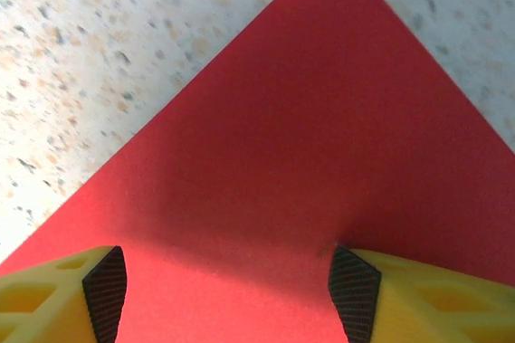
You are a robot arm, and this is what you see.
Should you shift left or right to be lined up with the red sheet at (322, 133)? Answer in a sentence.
Aligning the TCP with the red sheet requires a shift to the right.

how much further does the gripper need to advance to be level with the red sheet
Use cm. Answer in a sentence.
Along where the gripper points, the separation between its tips and the red sheet is 1.0 cm.

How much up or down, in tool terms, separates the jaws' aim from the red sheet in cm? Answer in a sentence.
To bring the jaws onto the red sheet vertically in the wrist view, the gripper should travel 3.4 cm up.

